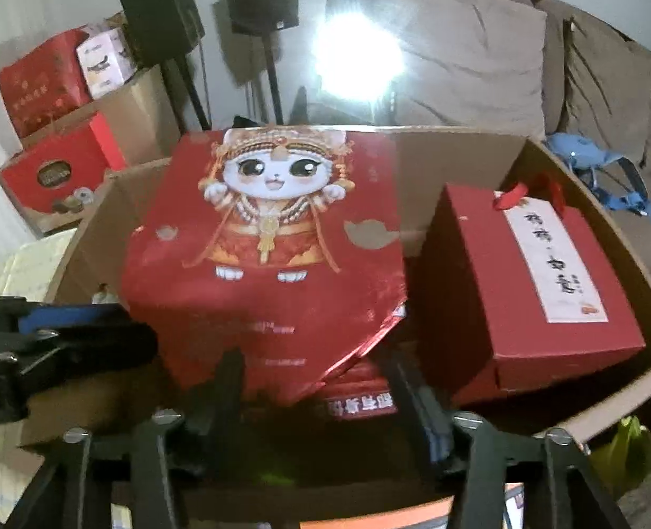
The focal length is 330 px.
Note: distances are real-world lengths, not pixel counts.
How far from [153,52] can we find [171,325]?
79.5cm

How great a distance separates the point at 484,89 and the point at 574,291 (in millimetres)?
766

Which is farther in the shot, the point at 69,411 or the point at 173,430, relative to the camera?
the point at 69,411

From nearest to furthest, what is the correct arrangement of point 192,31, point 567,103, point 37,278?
point 37,278
point 192,31
point 567,103

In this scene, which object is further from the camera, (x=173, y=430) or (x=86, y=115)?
(x=86, y=115)

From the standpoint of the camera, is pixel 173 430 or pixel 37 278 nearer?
pixel 173 430

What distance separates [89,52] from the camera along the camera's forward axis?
0.494 meters

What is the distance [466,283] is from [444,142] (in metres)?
0.147

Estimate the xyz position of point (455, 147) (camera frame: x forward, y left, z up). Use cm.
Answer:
(25.0, -11.0, 10.0)

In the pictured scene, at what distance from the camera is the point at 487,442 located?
6.5cm

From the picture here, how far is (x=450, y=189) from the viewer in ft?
0.615

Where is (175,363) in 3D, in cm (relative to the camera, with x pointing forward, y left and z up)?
(13.7, 7.0, -4.6)

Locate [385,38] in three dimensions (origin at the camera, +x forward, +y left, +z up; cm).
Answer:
(64.6, -15.0, 54.9)

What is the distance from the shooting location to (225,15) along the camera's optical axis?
2.530 ft

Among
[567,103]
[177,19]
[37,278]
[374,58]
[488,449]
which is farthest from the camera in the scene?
[567,103]

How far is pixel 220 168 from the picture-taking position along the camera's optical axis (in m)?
0.198

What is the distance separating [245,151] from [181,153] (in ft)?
0.156

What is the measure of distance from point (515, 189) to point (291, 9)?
2.750 feet

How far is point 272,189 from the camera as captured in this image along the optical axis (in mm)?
190

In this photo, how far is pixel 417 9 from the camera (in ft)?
1.990

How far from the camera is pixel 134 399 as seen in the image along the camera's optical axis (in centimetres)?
21.0

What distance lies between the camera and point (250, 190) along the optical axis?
190 mm

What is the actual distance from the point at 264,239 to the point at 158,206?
2.85 inches
